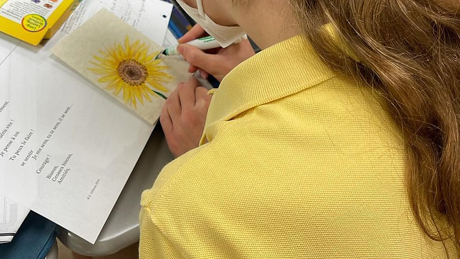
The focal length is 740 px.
Input: Which is at less depth: the point at 302,76 or the white face mask near 198,11?
Output: the point at 302,76
Input: Please report the distance between the lens and the point at 354,167.
Output: 50.0 cm
Input: Give the depth of the shirt collar near 268,78 relative to the camera.
Output: 54.7 cm
Input: What margin of depth does the point at 101,157 have over the point at 203,170?
Output: 9.5 cm
